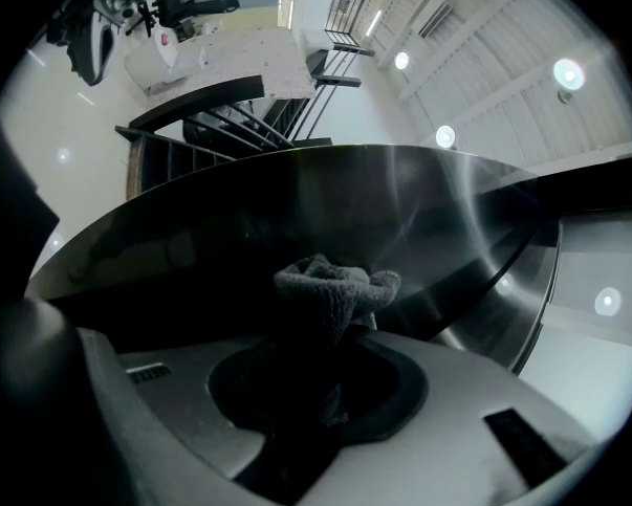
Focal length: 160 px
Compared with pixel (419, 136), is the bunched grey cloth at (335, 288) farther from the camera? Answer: No.
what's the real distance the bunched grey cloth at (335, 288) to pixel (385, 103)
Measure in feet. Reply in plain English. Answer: Going straight from the bunched grey cloth at (335, 288) to pixel (385, 103) covers 17.8 feet.
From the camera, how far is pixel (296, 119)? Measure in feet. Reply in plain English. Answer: The estimated depth of pixel (296, 119) from the camera is 6.9 feet.
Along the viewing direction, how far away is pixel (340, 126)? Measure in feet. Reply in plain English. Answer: Seen from the camera, pixel (340, 126) lies at a depth of 9.3 feet.
